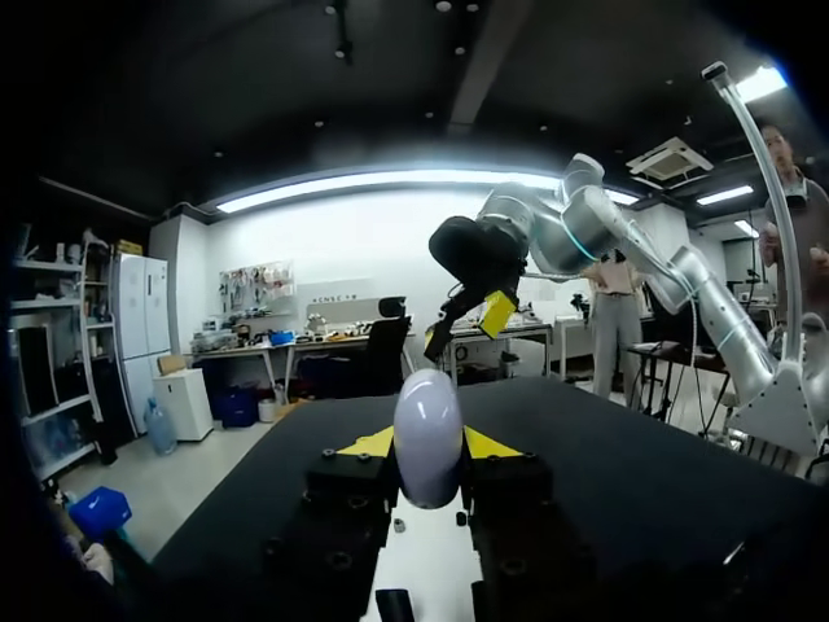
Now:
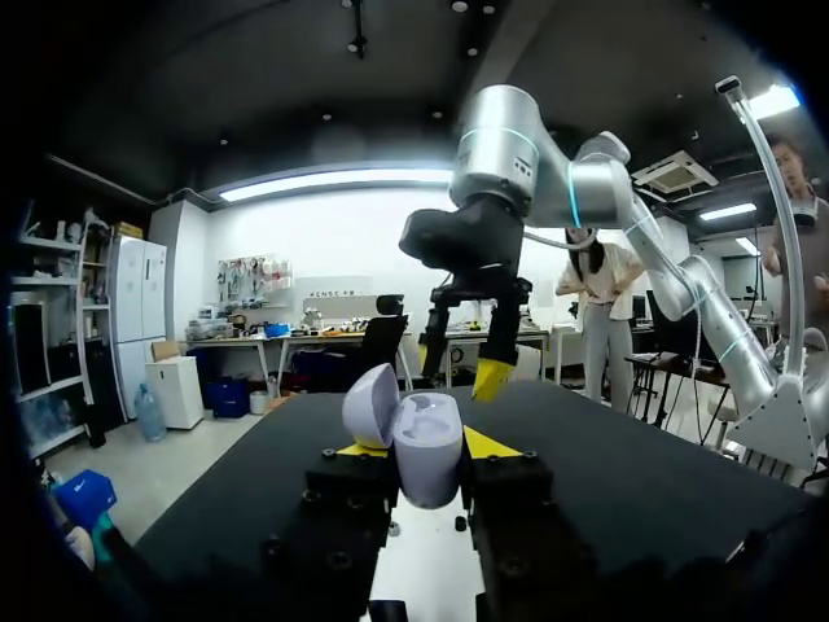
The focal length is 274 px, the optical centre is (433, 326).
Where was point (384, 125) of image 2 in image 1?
[377, 128]
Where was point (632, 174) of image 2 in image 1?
[627, 163]
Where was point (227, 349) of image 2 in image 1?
[233, 359]
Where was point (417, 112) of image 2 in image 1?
[411, 112]
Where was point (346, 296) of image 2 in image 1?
[348, 300]
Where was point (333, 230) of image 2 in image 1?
[333, 235]
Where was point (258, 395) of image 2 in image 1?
[266, 403]
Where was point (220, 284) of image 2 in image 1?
[223, 295]
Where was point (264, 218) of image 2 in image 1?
[264, 227]
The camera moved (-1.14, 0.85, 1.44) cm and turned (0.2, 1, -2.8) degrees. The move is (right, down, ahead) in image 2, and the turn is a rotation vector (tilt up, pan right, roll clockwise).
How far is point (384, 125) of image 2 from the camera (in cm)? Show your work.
In image 1: (377, 128)
Lens distortion: too large to triangulate
Estimated depth ≈ 248.5 cm
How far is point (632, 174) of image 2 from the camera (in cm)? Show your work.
In image 1: (627, 163)
Lens distortion: too large to triangulate
Estimated depth ≈ 268.8 cm
